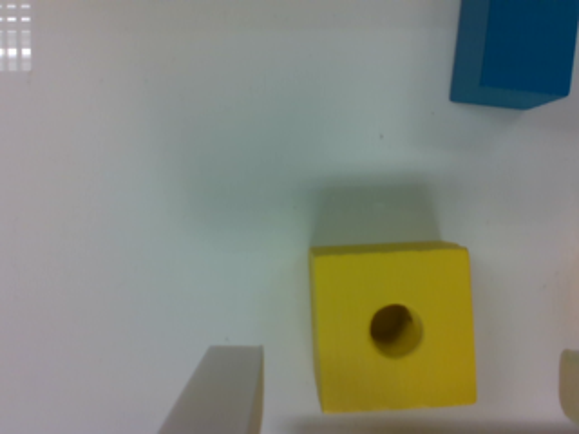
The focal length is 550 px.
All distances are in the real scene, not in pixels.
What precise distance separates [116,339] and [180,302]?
0.086 feet

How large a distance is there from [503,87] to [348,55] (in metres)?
0.055

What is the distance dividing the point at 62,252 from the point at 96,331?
0.103 ft

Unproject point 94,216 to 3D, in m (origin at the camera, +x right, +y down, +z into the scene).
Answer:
(-0.070, 0.000, 0.200)

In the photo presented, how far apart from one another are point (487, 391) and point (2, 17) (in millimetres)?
220

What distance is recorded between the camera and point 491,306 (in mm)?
206

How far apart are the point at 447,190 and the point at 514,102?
37mm

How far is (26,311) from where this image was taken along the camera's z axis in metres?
0.201

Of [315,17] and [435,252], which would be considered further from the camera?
[315,17]

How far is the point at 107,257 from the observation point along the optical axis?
201 millimetres

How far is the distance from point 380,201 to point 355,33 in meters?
0.061

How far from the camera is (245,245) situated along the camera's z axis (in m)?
0.202

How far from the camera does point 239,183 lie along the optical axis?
201mm

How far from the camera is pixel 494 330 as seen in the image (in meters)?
0.206

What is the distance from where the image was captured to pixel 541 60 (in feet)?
0.578

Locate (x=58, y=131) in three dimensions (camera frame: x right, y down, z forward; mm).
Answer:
(-82, -30, 198)

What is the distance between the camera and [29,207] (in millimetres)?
199

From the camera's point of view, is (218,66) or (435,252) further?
(218,66)

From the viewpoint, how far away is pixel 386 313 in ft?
0.650

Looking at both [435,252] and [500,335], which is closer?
[435,252]

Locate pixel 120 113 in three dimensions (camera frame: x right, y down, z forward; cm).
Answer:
(-6.1, -3.7, 19.8)
